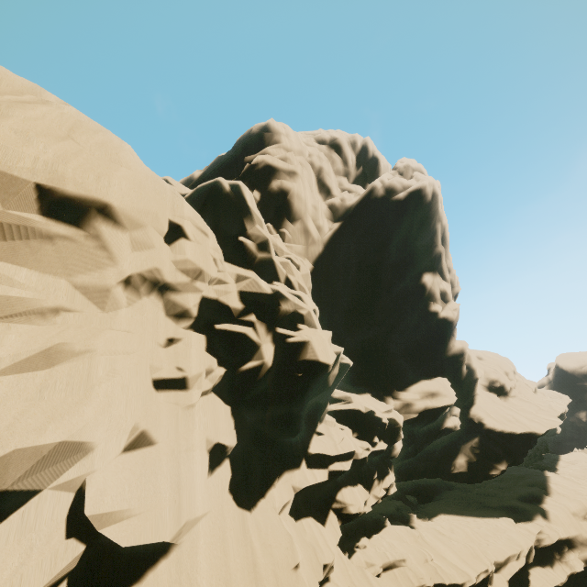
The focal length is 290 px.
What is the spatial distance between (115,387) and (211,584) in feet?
16.9

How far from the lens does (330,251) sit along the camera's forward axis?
80.6 feet

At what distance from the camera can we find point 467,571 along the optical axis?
1605cm

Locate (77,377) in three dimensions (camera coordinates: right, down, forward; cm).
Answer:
(-403, 157, 548)

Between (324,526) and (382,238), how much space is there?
21.7 metres

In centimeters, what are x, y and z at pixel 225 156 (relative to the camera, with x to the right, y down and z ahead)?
(-579, -1163, 2489)

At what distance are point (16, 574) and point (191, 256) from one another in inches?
314

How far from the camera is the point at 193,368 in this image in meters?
8.85

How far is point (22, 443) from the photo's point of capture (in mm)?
4000

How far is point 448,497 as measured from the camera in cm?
3031

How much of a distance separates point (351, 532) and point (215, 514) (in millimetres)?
14135

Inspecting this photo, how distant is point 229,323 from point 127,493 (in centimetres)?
644

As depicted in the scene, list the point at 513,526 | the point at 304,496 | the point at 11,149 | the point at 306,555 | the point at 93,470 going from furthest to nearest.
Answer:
the point at 513,526, the point at 304,496, the point at 306,555, the point at 93,470, the point at 11,149

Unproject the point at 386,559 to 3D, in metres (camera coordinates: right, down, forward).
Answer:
(4.94, 14.08, 15.56)

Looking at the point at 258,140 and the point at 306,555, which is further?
the point at 258,140

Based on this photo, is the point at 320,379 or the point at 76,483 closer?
the point at 76,483

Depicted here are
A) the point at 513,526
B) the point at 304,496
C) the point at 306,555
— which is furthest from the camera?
the point at 513,526

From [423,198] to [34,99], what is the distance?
27617 mm

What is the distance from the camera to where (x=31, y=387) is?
15.5 feet

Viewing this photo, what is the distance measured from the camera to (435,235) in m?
30.4

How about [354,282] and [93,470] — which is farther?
[354,282]

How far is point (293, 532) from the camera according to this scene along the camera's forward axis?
1052cm

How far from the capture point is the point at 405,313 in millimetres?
28109
